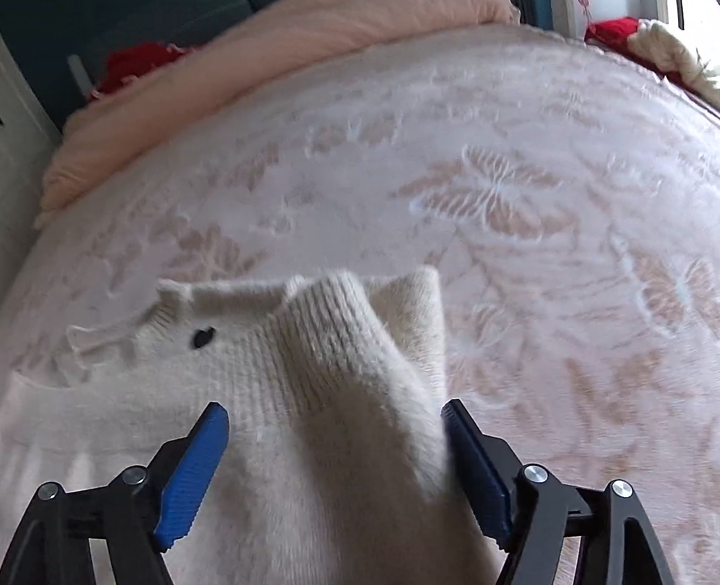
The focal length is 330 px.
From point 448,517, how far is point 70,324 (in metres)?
0.379

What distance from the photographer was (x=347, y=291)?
0.141 metres

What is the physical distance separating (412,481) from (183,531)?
6.8cm

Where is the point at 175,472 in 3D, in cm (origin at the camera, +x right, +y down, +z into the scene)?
(-4.6, 4.5, 6.6)

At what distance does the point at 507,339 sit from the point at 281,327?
0.345ft

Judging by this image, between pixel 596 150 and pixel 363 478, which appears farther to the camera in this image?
pixel 596 150

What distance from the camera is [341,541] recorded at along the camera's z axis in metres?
0.092

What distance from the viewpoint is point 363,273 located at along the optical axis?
19.3cm

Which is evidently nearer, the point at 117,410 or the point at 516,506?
the point at 516,506

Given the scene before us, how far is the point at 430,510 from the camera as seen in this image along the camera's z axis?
8.3cm

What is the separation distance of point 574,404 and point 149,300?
0.952 ft

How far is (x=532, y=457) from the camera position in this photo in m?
0.109

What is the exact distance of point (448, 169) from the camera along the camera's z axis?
249 mm

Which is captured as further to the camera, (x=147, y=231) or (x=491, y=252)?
(x=147, y=231)

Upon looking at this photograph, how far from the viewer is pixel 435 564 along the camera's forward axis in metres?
0.076

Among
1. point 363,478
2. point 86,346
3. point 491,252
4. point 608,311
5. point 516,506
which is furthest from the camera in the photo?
point 86,346

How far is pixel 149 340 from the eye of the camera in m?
0.195

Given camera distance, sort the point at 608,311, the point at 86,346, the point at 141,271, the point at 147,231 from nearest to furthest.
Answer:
1. the point at 608,311
2. the point at 86,346
3. the point at 141,271
4. the point at 147,231

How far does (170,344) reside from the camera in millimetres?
188

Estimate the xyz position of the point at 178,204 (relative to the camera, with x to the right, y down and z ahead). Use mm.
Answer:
(-205, -105, 334)

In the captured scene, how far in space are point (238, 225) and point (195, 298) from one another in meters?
0.090

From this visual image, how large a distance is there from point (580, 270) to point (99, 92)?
4.697ft

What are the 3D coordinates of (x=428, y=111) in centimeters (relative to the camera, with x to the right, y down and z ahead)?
(8.1, -20.8, 33.7)
